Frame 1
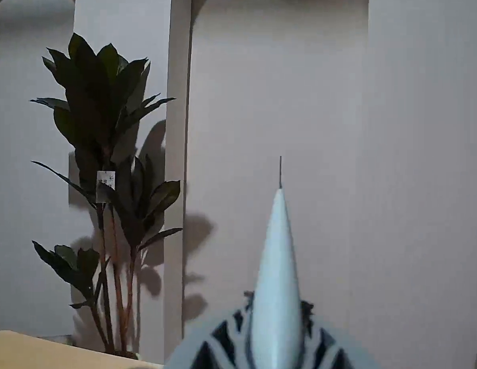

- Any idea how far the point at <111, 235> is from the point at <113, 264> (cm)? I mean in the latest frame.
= 14
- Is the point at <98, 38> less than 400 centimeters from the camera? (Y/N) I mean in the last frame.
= Y
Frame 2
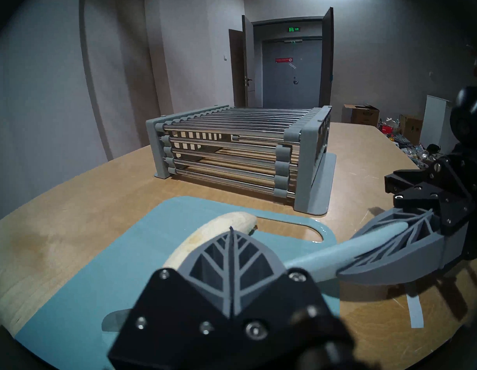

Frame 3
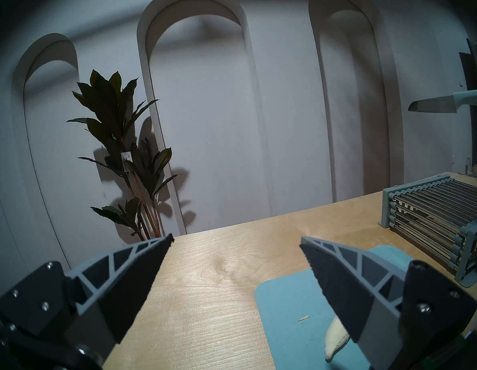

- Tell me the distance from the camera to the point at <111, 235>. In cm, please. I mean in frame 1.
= 168
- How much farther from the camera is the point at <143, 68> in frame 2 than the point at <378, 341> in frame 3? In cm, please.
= 154
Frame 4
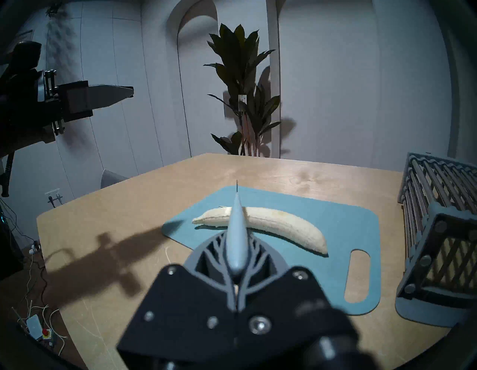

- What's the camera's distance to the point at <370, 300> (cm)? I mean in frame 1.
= 144
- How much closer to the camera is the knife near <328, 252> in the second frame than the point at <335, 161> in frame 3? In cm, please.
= 166
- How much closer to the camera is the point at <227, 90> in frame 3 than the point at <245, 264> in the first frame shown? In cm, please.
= 25
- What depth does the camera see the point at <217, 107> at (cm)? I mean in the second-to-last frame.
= 155
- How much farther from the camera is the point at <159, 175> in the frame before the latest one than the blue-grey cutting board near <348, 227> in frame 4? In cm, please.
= 119
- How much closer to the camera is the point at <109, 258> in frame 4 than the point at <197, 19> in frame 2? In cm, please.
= 164
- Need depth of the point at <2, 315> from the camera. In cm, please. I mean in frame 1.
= 224
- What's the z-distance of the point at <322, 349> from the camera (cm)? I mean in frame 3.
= 20
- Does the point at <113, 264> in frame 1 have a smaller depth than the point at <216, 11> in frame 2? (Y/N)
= Y
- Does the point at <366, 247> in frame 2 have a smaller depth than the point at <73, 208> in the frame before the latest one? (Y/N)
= Y
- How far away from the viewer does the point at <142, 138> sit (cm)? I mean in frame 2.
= 173
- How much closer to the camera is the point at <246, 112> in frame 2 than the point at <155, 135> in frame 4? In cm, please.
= 215
